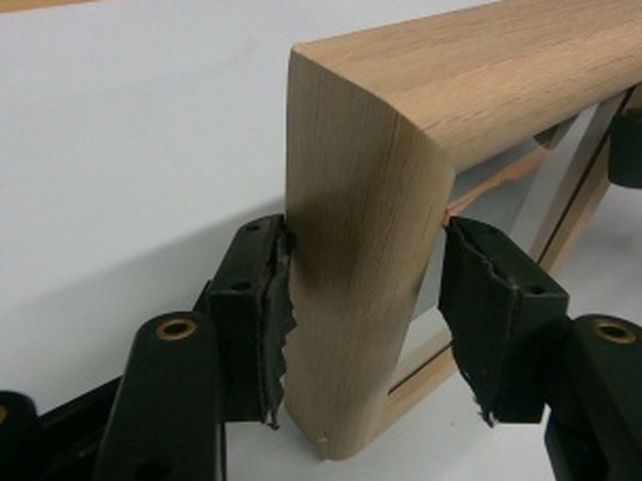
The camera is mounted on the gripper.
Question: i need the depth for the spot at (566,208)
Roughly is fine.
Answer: ~0.15 meters.

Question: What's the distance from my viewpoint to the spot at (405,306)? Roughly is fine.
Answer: ~0.09 meters.

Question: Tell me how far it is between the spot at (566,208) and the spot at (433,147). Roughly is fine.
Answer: ~0.11 meters.

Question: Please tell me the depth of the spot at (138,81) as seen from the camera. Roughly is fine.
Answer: ~0.24 meters.

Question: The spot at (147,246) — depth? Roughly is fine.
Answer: ~0.18 meters.

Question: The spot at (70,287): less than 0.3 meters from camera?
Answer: Yep.

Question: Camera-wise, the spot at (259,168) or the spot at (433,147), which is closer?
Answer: The spot at (433,147).

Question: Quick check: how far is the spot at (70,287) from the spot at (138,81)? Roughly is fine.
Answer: ~0.12 meters.

